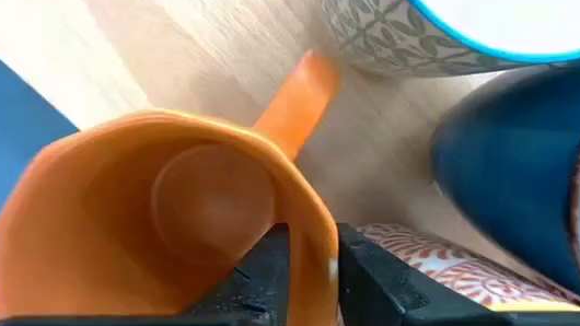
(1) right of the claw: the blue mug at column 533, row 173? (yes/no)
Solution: yes
